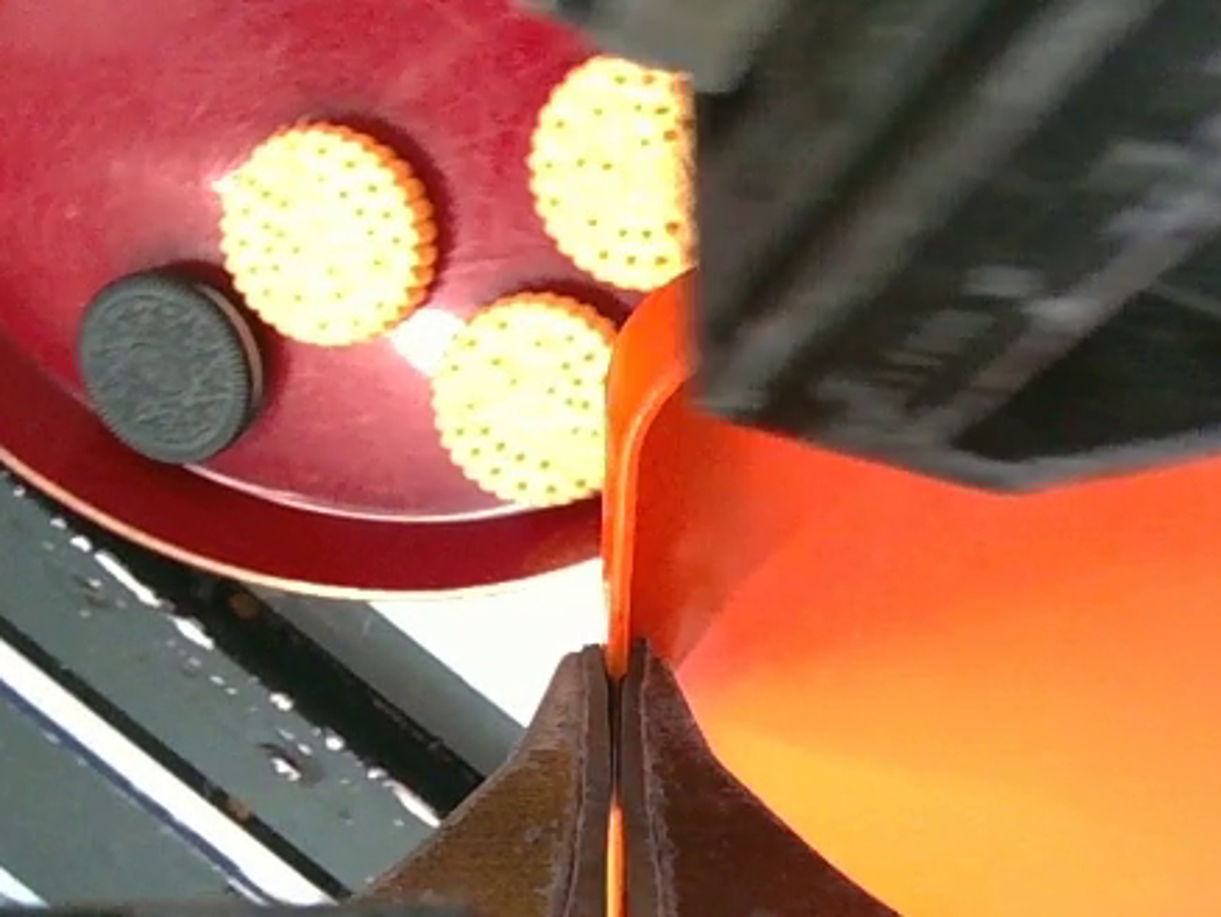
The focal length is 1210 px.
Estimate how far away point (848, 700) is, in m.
0.160
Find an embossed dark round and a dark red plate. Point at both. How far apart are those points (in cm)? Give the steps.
Embossed dark round: at (163, 335), depth ≈ 27.8 cm
Dark red plate: at (204, 6), depth ≈ 26.1 cm
Offset in the image plane ≈ 7.1 cm
Depth offset = 27.8 - 26.1 = 1.7 cm
Straight-line distance = √(offset in the image plane² + depth offset²) = √(7.1² + 1.7²) = 7.3 cm
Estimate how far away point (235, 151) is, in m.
0.272
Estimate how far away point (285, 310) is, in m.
0.271
